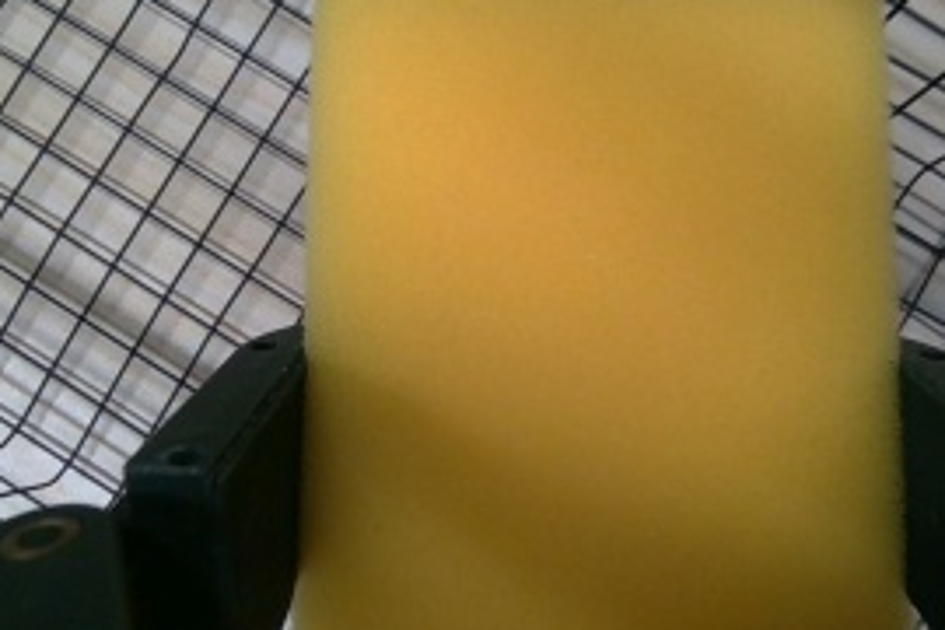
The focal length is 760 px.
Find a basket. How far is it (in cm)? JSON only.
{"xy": [40, 57], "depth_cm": 16.0}
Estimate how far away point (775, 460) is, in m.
0.085
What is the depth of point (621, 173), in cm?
8.7
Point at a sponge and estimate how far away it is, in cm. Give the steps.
Position in the image: (600, 561)
Edge pixels: (309, 348), (894, 348)
Apparent size = 894 - 309 = 585 px
True size ~ 6.6 cm
Distance from the camera = focal length * true size / apparent size = 760 * 6.6 / 585 = 8.6 cm
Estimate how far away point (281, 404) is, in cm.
7.9
